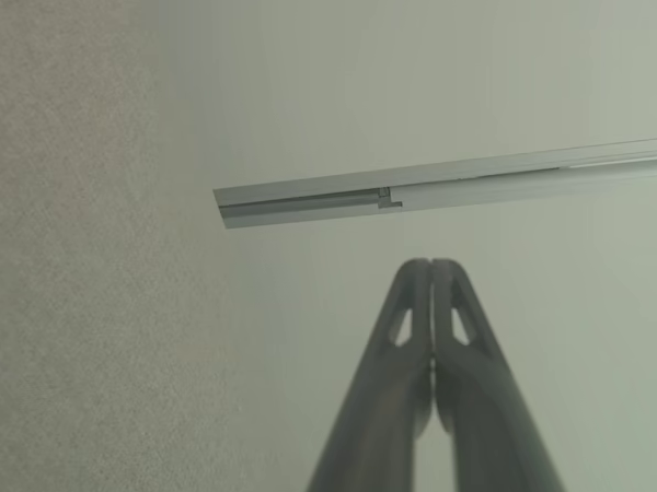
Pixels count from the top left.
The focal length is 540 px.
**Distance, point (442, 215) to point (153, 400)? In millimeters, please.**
The distance is about 548 mm.

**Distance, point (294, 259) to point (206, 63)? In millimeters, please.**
The distance is about 301 mm.

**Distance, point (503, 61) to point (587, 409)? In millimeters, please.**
The distance is about 655 mm.

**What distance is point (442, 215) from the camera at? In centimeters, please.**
76.3 cm.

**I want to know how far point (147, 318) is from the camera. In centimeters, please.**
The camera is 29.5 cm from point (147, 318).

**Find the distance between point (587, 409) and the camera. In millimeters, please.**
It's 917 mm away.

